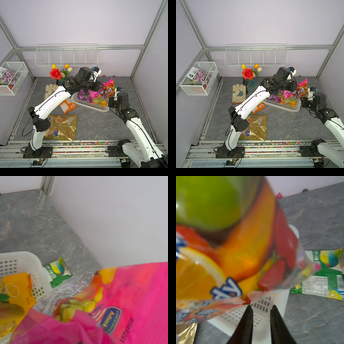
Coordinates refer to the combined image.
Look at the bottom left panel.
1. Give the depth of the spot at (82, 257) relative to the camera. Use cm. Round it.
About 59 centimeters from the camera.
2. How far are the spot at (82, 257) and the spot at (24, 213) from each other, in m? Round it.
Best guess: 0.28 meters.
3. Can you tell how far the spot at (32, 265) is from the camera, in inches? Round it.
The spot at (32, 265) sits about 14 inches away.
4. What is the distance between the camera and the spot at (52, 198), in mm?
671 millimeters, roughly.
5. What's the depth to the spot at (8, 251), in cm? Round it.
The camera is 44 centimeters from the spot at (8, 251).
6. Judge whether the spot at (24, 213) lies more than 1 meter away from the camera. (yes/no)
No
